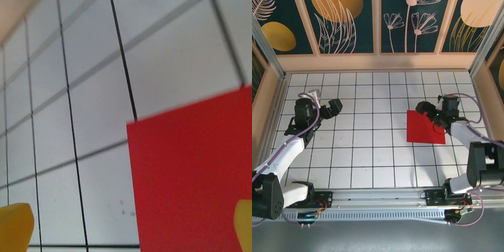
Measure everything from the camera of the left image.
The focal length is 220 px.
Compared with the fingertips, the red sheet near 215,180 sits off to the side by 0.064 m to the right.
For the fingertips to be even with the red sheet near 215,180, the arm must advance 0.062 m.
